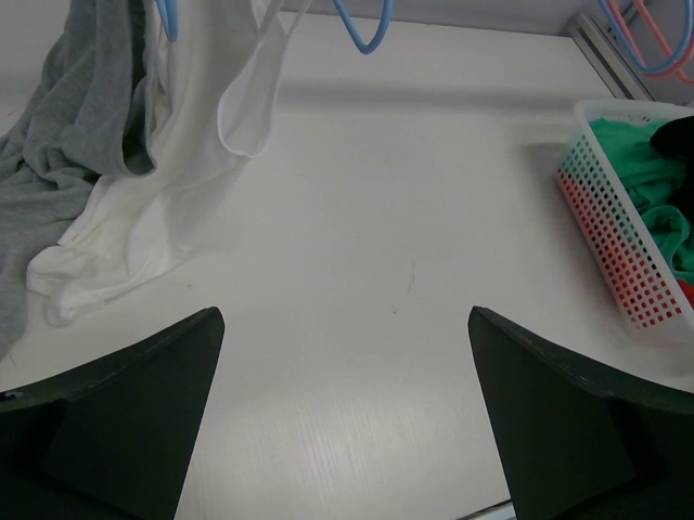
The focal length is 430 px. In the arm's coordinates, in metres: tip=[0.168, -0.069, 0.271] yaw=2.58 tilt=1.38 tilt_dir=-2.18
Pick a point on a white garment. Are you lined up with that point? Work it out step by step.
White garment: pixel (213, 80)
Where the gripper would land, going straight down: (280, 421)
Error right in the picture ~ -0.076 m
Error up in the picture ~ 0.184 m
Picture right, in the arm's axes = (cos(yaw), sin(yaw)) = (cos(2.58), sin(2.58)) = (-0.846, 0.533)
Picture up, in the arm's axes = (-sin(yaw), cos(yaw)) = (-0.533, -0.846)
Move = error right * picture right + error up * picture up = -0.076 * (-0.846, 0.533) + 0.184 * (-0.533, -0.846) = (-0.034, -0.196) m
Target = tip + move = (0.168, -0.069) + (-0.034, -0.196) = (0.134, -0.265) m
Length of the move = sqrt((-0.034)**2 + (-0.196)**2) = 0.199 m
Lined up (within 0.02 m)? 0.199 >= 0.02, so no
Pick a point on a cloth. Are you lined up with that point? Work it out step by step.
Cloth: pixel (78, 130)
Where the gripper would land, going straight down: (280, 421)
Error right in the picture ~ -0.207 m
Error up in the picture ~ 0.233 m
Picture right, in the arm's axes = (cos(yaw), sin(yaw)) = (cos(2.58), sin(2.58)) = (-0.846, 0.533)
Picture up, in the arm's axes = (-sin(yaw), cos(yaw)) = (-0.533, -0.846)
Move = error right * picture right + error up * picture up = -0.207 * (-0.846, 0.533) + 0.233 * (-0.533, -0.846) = (0.051, -0.307) m
Target = tip + move = (0.168, -0.069) + (0.051, -0.307) = (0.219, -0.376) m
Length of the move = sqrt(0.051**2 + (-0.307)**2) = 0.311 m
Lined up (within 0.02 m)? 0.311 >= 0.02, so no
